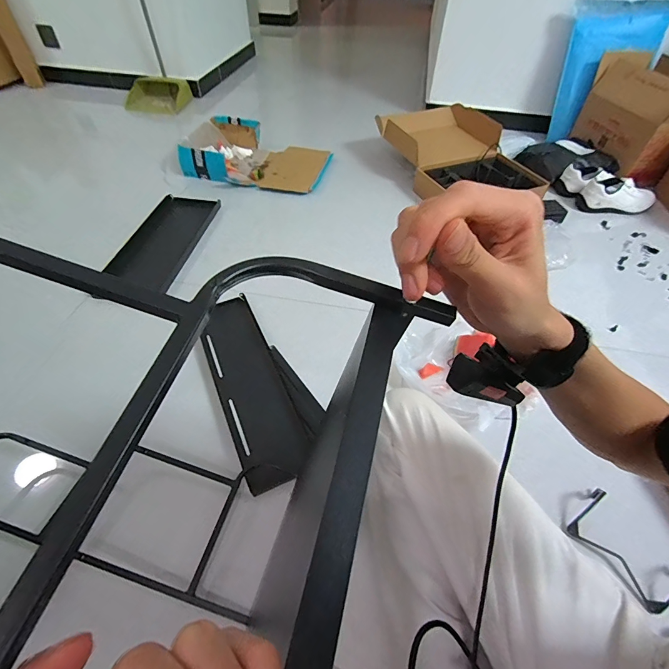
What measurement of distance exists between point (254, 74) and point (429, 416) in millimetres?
2580

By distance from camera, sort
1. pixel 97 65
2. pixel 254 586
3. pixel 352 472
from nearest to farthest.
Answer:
pixel 352 472 < pixel 254 586 < pixel 97 65

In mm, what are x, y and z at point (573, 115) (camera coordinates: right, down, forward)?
(990, -910, 1537)

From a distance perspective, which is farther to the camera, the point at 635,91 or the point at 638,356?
the point at 635,91

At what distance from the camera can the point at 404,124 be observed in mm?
1377

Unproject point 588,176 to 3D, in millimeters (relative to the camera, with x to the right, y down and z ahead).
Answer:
(930, -581, 1357)

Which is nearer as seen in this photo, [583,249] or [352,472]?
[352,472]

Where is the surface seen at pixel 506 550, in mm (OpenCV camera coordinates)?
(222, 280, 480)

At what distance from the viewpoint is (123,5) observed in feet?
6.096

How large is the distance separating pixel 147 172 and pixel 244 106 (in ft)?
2.766

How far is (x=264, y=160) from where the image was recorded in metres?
1.480

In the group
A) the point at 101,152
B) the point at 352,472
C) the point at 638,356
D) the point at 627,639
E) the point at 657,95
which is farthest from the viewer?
the point at 101,152

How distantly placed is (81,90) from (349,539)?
2.804m

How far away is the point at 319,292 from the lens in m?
0.977

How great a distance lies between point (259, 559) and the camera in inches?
22.90

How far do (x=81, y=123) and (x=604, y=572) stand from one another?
2925 millimetres

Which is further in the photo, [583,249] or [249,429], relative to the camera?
[583,249]

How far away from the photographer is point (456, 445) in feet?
1.831

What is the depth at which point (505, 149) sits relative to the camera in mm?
1501

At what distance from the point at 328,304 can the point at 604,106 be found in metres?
1.412

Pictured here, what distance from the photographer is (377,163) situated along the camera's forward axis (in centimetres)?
152.4

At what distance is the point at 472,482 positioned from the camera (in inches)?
20.64

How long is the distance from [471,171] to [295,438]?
1195 mm
